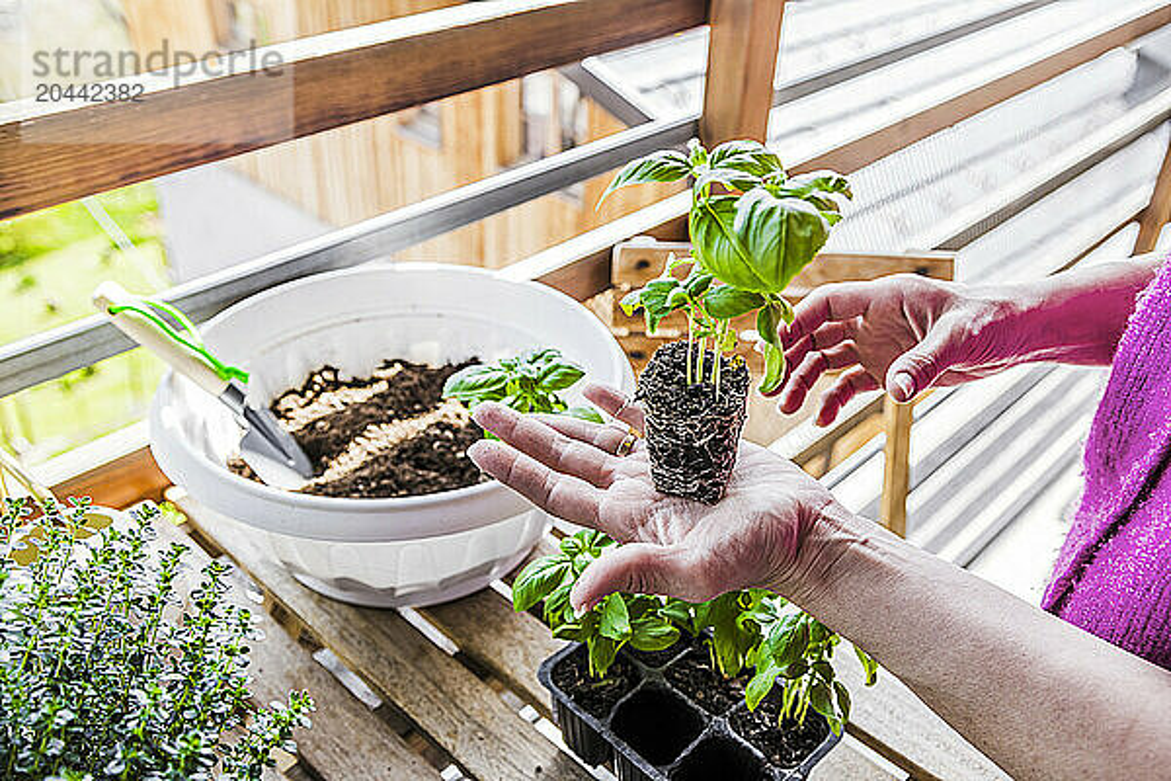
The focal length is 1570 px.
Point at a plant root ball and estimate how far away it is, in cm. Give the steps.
Location: (693, 422)
Edges: (686, 342), (697, 500)
Span in the image = sqrt((697 - 686)^2 + (500 - 342)^2) = 158 px
Real span ≈ 8.5 cm
Depth = focal length * real span / span in the image = 1570 * 8.5 / 158 = 84.5 cm
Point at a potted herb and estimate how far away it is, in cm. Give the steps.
Location: (717, 293)
Edges: (678, 493), (760, 145)
Span in the image = sqrt((760 - 678)^2 + (493 - 145)^2) = 358 px
Real span ≈ 17.9 cm
Depth = focal length * real span / span in the image = 1570 * 17.9 / 358 = 78.5 cm
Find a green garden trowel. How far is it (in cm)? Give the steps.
Location: (211, 379)
Edges: (108, 282), (307, 479)
Span in the image = sqrt((307 - 108)^2 + (479 - 282)^2) = 280 px
Real span ≈ 18.7 cm
Depth = focal length * real span / span in the image = 1570 * 18.7 / 280 = 104.9 cm
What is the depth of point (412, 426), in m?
1.154
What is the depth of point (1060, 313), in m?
1.012
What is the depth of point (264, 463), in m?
1.098
